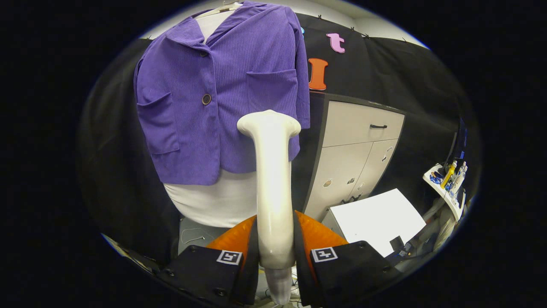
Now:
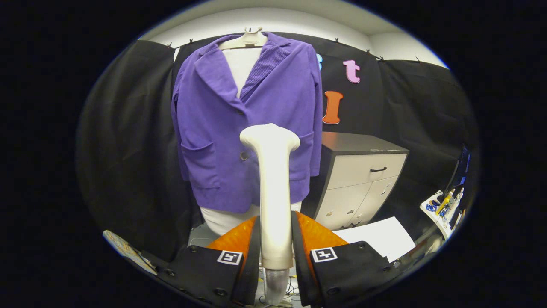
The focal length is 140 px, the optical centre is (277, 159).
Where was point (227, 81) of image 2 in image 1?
[194, 34]
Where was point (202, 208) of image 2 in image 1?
[166, 184]
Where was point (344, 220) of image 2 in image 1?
[344, 192]
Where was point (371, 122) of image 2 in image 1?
[359, 90]
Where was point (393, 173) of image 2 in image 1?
[393, 135]
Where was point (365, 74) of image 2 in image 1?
[350, 46]
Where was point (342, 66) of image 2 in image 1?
[326, 38]
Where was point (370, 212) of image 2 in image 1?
[371, 183]
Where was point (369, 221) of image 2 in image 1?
[371, 194]
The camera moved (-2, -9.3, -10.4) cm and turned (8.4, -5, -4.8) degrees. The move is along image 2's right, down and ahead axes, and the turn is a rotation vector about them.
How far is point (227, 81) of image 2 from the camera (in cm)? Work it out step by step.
Match in image 1: (194, 34)
Lens distortion: too large to triangulate
Depth ≈ 28.7 cm
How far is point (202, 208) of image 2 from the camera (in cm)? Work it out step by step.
Match in image 1: (166, 184)
Lens distortion: too large to triangulate
Depth ≈ 40.1 cm
